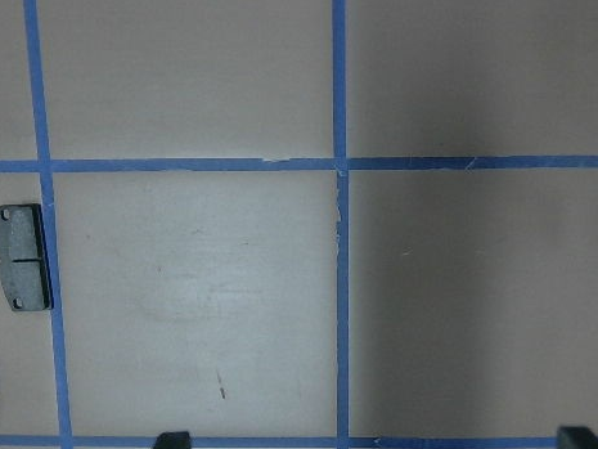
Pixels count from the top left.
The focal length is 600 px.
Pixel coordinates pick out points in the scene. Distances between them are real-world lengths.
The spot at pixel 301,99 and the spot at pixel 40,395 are 33.7 cm apart.
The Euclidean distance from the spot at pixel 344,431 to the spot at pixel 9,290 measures 30.4 cm.
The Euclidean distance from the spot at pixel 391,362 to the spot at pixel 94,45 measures 35.0 cm.
